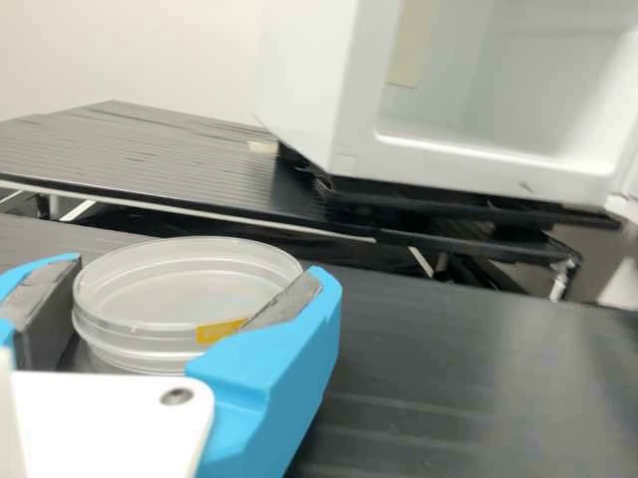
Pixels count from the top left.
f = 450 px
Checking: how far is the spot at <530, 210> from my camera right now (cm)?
38.8 centimeters
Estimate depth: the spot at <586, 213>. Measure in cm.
39.6 centimeters
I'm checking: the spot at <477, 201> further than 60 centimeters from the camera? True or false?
false
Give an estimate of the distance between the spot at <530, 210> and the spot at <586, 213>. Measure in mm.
53 millimeters
